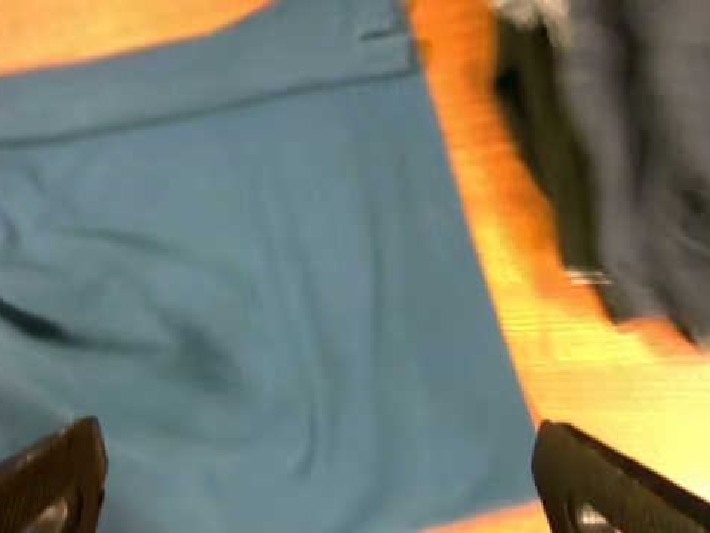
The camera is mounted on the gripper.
Q1. Which is closer to the camera if you compare point x=707, y=27 and point x=198, y=120?
A) point x=707, y=27
B) point x=198, y=120
A1. A

Q2. Estimate the camera's range to the blue shirt @ x=201, y=253.
A) 37.2 centimeters
B) 77.8 centimeters
A2. A

Q3. So how far away from us is point x=111, y=329 in this picture?
A) 39.2 centimeters
B) 60.2 centimeters
A3. A

Q4. Find the real distance, not the image one, between the blue shirt @ x=201, y=253 and point x=707, y=27.
A) 65.5 centimeters
B) 131.3 centimeters
C) 32.7 centimeters
A4. C

Q5. Point x=604, y=387 — depth?
A) 19.4 centimeters
B) 50.1 centimeters
C) 12.1 centimeters
D) 31.2 centimeters
A5. D

Q6. What is the depth value of point x=343, y=481?
A) 17.2 centimeters
B) 35.1 centimeters
A6. B

Q7. Find the distance between point x=198, y=120 and point x=539, y=105.
A) 24.6 centimeters
B) 42.3 centimeters
A7. A

